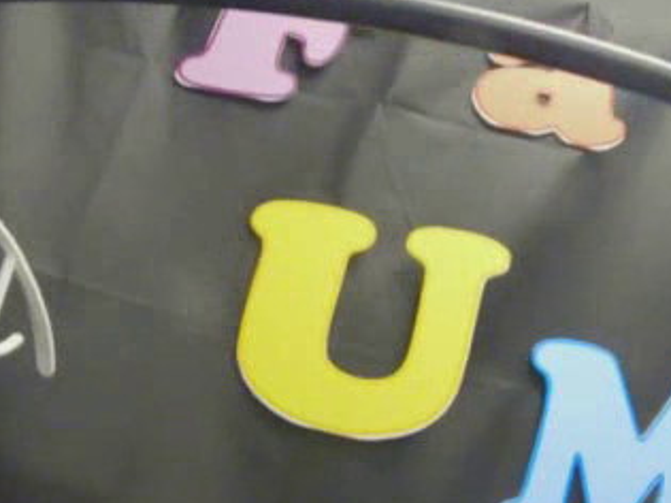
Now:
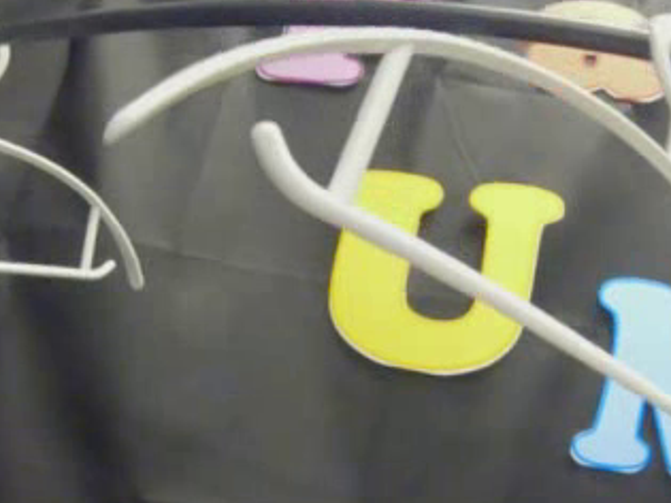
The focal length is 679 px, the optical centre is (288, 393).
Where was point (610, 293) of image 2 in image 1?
[544, 354]
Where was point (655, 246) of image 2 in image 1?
[593, 305]
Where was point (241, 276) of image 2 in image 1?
[142, 314]
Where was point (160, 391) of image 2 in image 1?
[38, 444]
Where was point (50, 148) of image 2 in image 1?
out of view
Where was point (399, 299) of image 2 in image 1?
[319, 351]
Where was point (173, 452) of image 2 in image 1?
out of view
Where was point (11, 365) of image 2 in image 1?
out of view
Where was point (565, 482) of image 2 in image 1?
out of view
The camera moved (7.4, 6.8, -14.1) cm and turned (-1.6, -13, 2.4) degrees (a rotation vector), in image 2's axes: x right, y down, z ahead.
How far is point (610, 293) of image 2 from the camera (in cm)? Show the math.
Match in image 1: (544, 354)
Lens distortion: too large to triangulate
Depth ≈ 100.1 cm
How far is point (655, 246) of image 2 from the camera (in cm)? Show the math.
Match in image 1: (593, 305)
Lens distortion: too large to triangulate
Depth ≈ 99.6 cm
